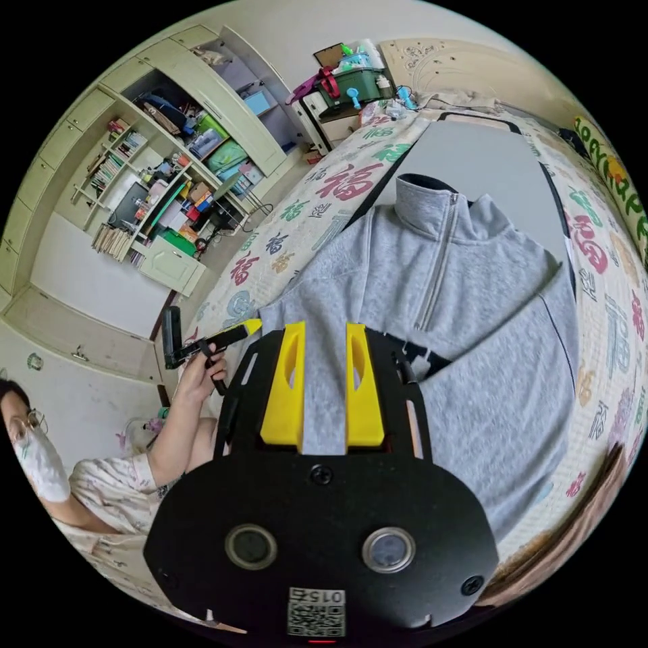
(1) Need depth of the surface at (277, 435) from the camera.
Solution: 6.0 centimetres.
(2) Is the surface at (460, 235) farther from the camera than the surface at (387, 348), or is it the other way around?
Solution: The surface at (460, 235).
(3) What's the camera depth reading for the surface at (163, 236)?
Solution: 151.6 centimetres.
(4) between the surface at (203, 233) and the surface at (404, 251) which is further from camera
Solution: The surface at (203, 233).
(5) How far into the scene is the surface at (215, 373), counting from the camera?
Solution: 32.5 centimetres.
(6) What's the distance between the surface at (387, 348) and the surface at (215, 373)?
Solution: 34.3 centimetres.
(7) distance the surface at (404, 251) and the surface at (277, 435)
Solution: 35.9 centimetres.
